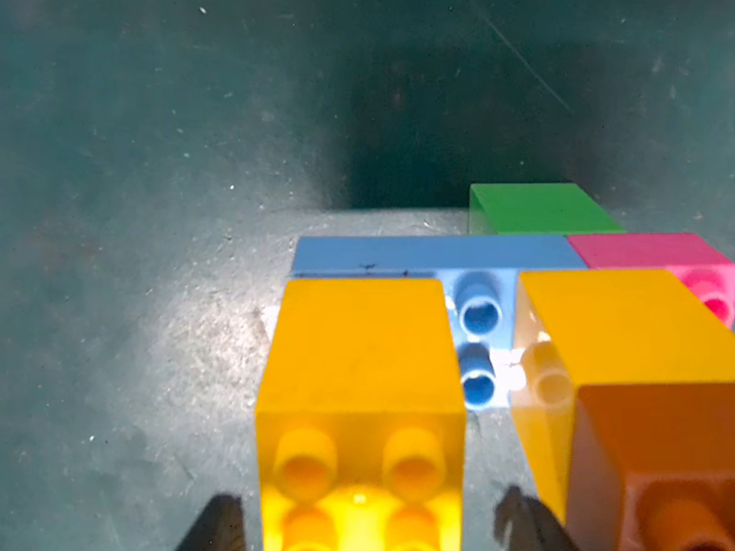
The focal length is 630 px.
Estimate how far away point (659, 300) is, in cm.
11.7
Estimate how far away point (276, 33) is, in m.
0.170
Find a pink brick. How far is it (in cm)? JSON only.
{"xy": [676, 252], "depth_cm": 13.4}
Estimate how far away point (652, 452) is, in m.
0.083
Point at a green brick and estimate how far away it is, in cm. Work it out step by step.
Pixel: (509, 209)
Edges: (470, 209), (604, 209)
Span in pixels = 604 - 470 = 134 px
Physical span ≈ 3.4 cm
Distance from the camera = focal length * physical span / span in pixels = 630 * 3.4 / 134 = 16.0 cm
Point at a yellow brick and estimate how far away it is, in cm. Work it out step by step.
Pixel: (360, 392)
Edges: (256, 434), (463, 436)
Span in pixels = sqrt((463 - 256)^2 + (436 - 434)^2) = 207 px
Physical span ≈ 3.0 cm
Distance from the camera = focal length * physical span / span in pixels = 630 * 3.0 / 207 = 9.1 cm
